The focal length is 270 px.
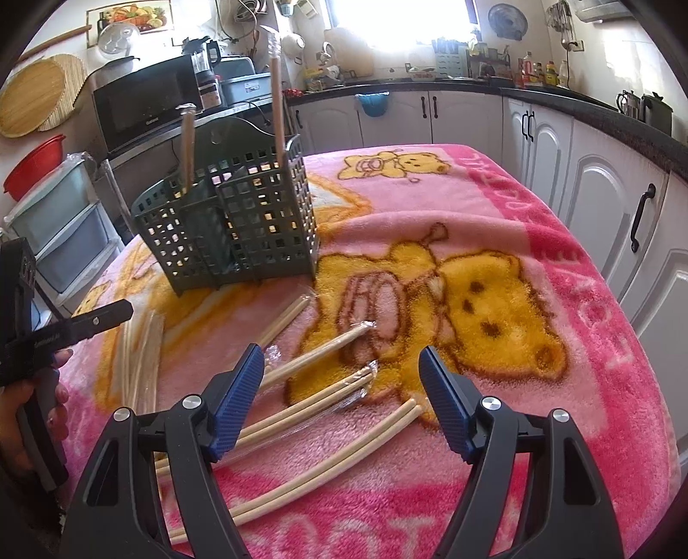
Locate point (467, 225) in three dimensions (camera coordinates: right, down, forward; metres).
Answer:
(0.132, -0.060, 0.250)

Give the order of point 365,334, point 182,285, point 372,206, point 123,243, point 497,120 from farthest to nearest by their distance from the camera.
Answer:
point 497,120 → point 123,243 → point 372,206 → point 182,285 → point 365,334

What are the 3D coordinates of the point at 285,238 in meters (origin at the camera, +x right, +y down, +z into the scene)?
(-0.048, -0.038, 0.221)

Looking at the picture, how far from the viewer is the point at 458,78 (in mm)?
1141

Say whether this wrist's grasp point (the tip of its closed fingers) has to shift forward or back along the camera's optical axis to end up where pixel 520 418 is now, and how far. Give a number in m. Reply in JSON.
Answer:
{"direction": "back", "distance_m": 0.063}

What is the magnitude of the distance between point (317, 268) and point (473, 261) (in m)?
0.149

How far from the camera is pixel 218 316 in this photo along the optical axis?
0.227m

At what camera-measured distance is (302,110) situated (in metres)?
1.344

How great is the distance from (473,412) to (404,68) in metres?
2.079

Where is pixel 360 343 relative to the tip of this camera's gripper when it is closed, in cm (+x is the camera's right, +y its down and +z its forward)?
(1.3, 0.6, 5.4)

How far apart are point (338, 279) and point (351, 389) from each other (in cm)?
10.8

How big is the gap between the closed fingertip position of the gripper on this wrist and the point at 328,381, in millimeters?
46

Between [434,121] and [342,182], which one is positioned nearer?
[342,182]

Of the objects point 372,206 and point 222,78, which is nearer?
point 372,206

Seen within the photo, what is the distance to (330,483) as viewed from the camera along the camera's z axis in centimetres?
11.2

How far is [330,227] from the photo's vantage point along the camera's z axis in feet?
0.973

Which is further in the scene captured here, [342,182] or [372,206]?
[342,182]

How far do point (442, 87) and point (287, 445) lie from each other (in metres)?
1.526

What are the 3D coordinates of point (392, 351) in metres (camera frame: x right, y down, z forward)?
(0.035, 0.047, 0.173)

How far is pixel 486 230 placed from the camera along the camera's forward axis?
24.1cm

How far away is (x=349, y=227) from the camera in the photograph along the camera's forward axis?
0.288 m

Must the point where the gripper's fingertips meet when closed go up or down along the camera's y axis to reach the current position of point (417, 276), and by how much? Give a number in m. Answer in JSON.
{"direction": "up", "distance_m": 0.042}

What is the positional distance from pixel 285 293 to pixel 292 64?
1.995m

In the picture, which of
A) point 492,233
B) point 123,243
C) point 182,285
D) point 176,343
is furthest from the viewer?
point 123,243

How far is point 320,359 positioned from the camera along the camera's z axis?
0.173 m

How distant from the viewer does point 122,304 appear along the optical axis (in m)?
0.160

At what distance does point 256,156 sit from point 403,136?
1.335m
